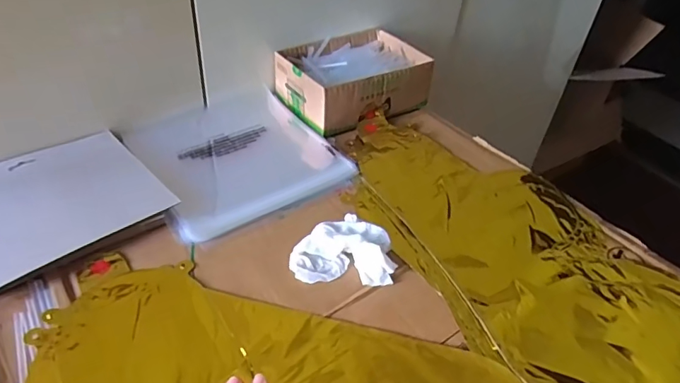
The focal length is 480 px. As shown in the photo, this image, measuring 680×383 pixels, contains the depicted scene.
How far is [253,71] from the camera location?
749 mm

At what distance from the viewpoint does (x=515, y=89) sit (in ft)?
4.451

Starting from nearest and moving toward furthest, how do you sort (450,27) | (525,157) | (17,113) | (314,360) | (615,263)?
(314,360) → (615,263) → (17,113) → (450,27) → (525,157)

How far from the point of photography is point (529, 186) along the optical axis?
0.569 metres

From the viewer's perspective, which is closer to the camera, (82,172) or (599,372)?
(599,372)

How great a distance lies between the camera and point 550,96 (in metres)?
1.301

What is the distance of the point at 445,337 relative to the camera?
0.415 meters

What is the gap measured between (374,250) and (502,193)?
0.200m

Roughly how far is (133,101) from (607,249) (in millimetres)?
619

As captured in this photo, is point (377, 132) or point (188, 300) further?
point (377, 132)

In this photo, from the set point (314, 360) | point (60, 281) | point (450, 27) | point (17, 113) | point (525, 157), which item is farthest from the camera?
point (525, 157)

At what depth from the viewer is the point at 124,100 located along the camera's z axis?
66.3cm

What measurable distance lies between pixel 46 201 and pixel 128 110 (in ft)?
0.648

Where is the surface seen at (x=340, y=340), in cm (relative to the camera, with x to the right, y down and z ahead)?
(0.0, 12.4, 40.2)

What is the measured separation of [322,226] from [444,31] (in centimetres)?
50.7

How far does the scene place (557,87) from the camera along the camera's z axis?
1.284m

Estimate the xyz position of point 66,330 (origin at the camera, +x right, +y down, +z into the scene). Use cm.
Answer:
(-22.0, 11.2, 38.8)

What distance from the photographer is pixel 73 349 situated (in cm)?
37.7

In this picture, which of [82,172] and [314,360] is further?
[82,172]

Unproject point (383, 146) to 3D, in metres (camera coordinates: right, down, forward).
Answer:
(0.054, -0.056, 0.597)

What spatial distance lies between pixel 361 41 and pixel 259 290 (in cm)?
44.7

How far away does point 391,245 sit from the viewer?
479 mm

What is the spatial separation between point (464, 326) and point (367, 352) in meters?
0.091
